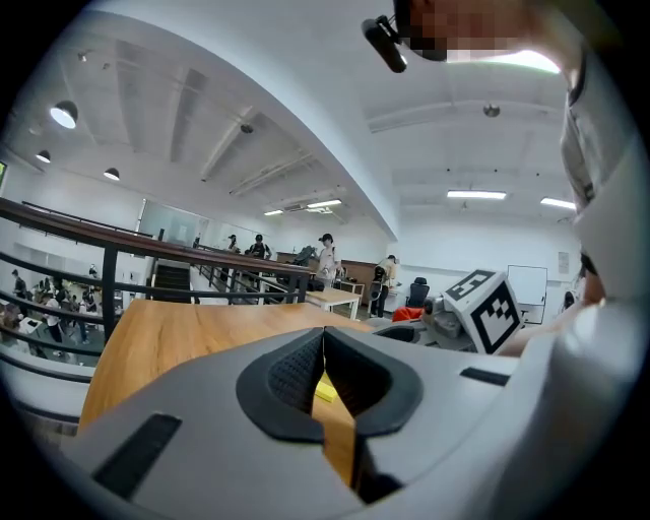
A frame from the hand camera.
From the lens, the spot at pixel column 440, row 194 is about 3.19 m away.
From the lens, the spot at pixel column 371, row 200 is about 2.16 m away.
From the lens, the spot at pixel column 271, row 164 is about 3.60 m away.
From the lens, the spot at pixel column 264, row 302 is about 2.02 m away.
From the lens, the spot at pixel column 228, row 141 is about 2.65 m away.
From the lens, the spot at pixel column 421, row 231 is about 3.84 m away.
Straight-line distance, the spot at pixel column 421, row 231 to the spot at pixel column 264, row 302: 4.27 m.
The straight-line distance between the spot at pixel column 366, row 183 and the spot at pixel column 271, row 164 is 2.89 m.
